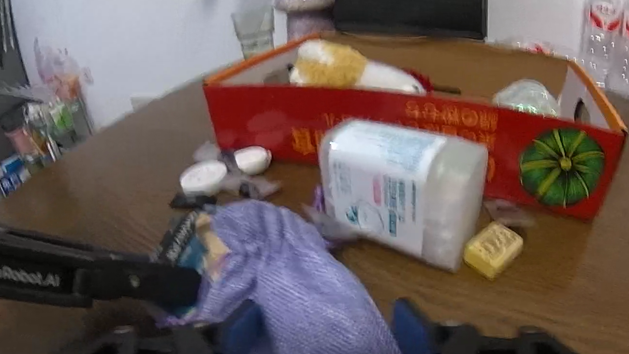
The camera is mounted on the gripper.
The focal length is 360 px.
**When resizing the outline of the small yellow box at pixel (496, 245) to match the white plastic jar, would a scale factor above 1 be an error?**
No.

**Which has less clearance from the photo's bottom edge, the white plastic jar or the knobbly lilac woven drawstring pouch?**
The knobbly lilac woven drawstring pouch.

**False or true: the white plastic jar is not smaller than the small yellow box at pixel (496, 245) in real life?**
True.

